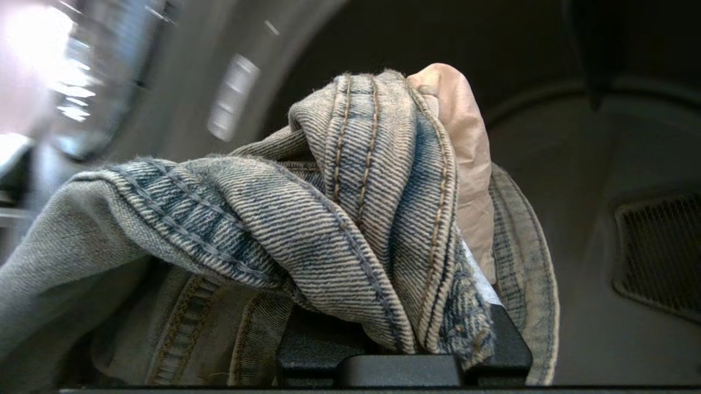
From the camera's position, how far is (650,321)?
0.573 metres

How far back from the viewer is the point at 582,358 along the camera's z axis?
0.643 metres

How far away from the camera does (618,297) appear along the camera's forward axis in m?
0.598
